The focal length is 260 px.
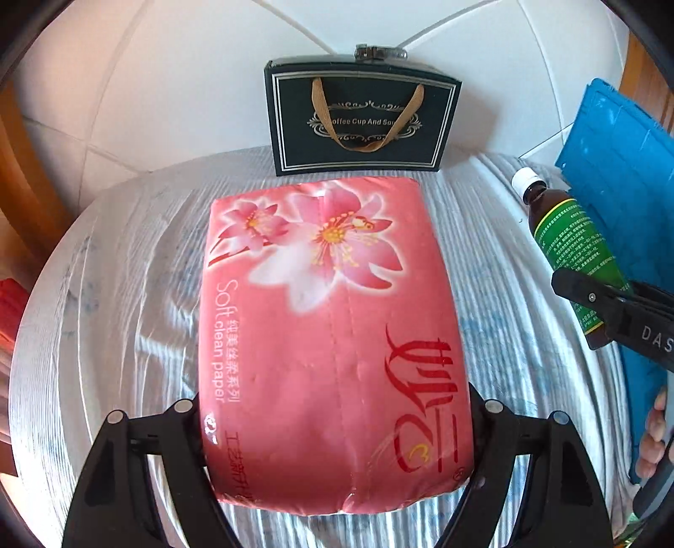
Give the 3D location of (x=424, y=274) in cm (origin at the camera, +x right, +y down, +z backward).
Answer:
(3.2, -0.4, -8.9)

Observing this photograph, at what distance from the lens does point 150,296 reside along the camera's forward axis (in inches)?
10.01

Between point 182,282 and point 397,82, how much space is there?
0.373 metres

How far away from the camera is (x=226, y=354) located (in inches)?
3.07

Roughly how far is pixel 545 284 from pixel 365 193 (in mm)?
334

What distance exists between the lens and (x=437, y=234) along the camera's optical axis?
0.318 metres

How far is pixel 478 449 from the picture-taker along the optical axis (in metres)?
0.065

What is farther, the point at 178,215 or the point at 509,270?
the point at 178,215

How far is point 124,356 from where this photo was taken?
212mm

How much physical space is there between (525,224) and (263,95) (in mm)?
495

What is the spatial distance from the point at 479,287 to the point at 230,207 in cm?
28.0

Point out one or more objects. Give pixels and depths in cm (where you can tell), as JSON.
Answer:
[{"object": "white striped cloth", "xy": [126, 274], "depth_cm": 27.2}, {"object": "dark gift bag", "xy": [362, 122], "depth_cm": 31.2}, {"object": "bottle", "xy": [565, 249]}, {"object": "pink tissue pack", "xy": [332, 337], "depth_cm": 8.1}]

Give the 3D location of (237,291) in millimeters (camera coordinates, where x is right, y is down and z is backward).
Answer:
(-35, 2, -88)

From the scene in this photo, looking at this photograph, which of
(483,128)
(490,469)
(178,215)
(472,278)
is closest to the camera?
(490,469)

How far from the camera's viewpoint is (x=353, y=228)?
98mm

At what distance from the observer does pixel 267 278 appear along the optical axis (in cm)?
9.0

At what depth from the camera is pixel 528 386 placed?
0.686ft

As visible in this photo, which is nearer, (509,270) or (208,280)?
(208,280)
